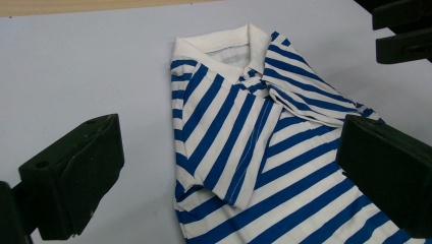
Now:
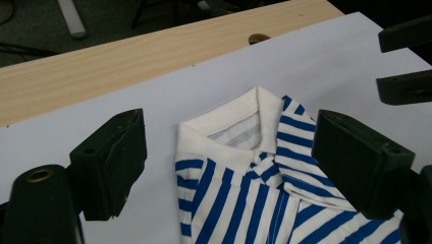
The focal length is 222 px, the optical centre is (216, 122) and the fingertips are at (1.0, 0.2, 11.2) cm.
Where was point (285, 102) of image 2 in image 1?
[273, 36]
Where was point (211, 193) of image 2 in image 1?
[203, 86]
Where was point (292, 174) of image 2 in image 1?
[278, 87]
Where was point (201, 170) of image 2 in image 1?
[195, 67]
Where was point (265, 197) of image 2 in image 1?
[252, 103]
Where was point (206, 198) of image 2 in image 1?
[198, 89]
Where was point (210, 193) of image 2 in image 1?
[202, 86]
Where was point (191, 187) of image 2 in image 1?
[184, 79]
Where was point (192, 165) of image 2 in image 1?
[187, 63]
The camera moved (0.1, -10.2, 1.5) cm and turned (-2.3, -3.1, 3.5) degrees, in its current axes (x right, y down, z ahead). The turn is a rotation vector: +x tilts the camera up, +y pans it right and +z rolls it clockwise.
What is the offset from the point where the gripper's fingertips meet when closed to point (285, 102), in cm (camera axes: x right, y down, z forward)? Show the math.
Match in image 1: (273, 36)
Lens distortion: small
Corrected for the turn = (273, 36) rotated by (2.3, 3.1, -3.5) degrees = (281, 20)
Disparity in y = 20 − 102 = -82 px
Pixels from centre = 20 − 122 = -102 px
Depth = (focal length × move down − pixels from centre × move ahead) / disparity = (222 × (-10.2) − (-102) × 1.5) / (-82) = (-2264.4 − (-153)) / (-82) = -2111.4 / (-82) = 25.7 cm
Right of the camera = (x − centre x) × depth / focal length = (285 − 216) × 25.7 / 222 = 8.0 cm
Down from the camera = (y − centre y) × depth / focal length = (102 − 122) × 25.7 / 222 = -2.3 cm
From the fingertips = (right, down, depth) − fingertips = (8.0, -2.3, 25.7) − (1.0, 0.2, 11.2) = (7.0, -2.5, 14.5) cm
Would the fingertips close on that exact spot? no
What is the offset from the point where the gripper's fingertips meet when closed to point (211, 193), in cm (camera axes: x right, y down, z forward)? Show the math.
Match in image 1: (203, 86)
Lens distortion: small
Corrected for the turn = (203, 86) rotated by (2.3, 3.1, -3.5) degrees = (213, 77)
Disparity in y = 77 − 193 = -116 px
Pixels from centre = 77 − 122 = -45 px
Depth = (focal length × move down − pixels from centre × move ahead) / disparity = (222 × (-10.2) − (-45) × 1.5) / (-116) = (-2264.4 − (-67.5)) / (-116) = -2196.9 / (-116) = 18.9 cm
Right of the camera = (x − centre x) × depth / focal length = (211 − 216) × 18.9 / 222 = -0.4 cm
Down from the camera = (y − centre y) × depth / focal length = (193 − 122) × 18.9 / 222 = 6.0 cm
From the fingertips = (right, down, depth) − fingertips = (-0.4, 6.0, 18.9) − (1.0, 0.2, 11.2) = (-1.4, 5.8, 7.7) cm
Would the fingertips close on that exact spot? no
